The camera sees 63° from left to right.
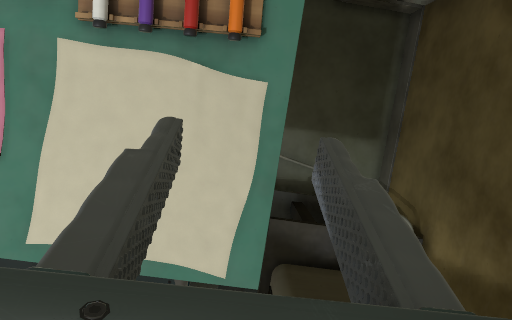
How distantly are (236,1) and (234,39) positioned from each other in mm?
41

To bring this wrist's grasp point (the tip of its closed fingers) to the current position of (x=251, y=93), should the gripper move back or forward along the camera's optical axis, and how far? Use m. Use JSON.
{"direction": "forward", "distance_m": 0.298}

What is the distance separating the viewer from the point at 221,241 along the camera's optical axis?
0.530 m

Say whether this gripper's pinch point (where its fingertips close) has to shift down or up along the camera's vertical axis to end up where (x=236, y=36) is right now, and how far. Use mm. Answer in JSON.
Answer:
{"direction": "up", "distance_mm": 133}

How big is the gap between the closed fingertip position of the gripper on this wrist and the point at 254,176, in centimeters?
31.5

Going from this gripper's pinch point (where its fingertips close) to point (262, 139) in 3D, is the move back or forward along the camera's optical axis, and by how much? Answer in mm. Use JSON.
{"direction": "forward", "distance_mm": 308}

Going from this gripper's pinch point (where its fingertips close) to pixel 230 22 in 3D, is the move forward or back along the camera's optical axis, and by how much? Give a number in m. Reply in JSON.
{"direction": "forward", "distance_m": 0.261}

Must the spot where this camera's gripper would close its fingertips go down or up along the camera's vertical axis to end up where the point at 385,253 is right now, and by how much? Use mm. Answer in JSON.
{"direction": "down", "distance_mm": 31}

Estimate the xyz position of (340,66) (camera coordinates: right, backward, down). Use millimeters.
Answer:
(262, -1302, -289)

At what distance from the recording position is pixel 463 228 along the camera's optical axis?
2.844 ft

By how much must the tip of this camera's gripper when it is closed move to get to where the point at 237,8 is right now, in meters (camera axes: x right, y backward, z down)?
(-0.017, -0.257, -0.163)

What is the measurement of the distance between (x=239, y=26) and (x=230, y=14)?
17mm

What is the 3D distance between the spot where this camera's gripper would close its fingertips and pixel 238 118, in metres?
0.305

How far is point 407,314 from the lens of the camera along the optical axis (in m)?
0.079

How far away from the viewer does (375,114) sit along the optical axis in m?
1.328

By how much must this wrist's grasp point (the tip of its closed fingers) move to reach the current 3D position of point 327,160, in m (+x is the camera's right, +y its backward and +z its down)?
(0.035, 0.022, 0.005)

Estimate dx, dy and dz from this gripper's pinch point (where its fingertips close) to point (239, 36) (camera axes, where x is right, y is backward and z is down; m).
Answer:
(-0.015, -0.264, -0.134)

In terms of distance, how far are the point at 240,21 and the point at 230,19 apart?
0.037ft

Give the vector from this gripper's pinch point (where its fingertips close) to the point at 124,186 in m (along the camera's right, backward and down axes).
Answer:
(-0.037, 0.078, 0.013)

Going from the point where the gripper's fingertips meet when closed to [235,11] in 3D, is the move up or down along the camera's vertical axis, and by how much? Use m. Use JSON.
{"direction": "up", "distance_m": 0.160}
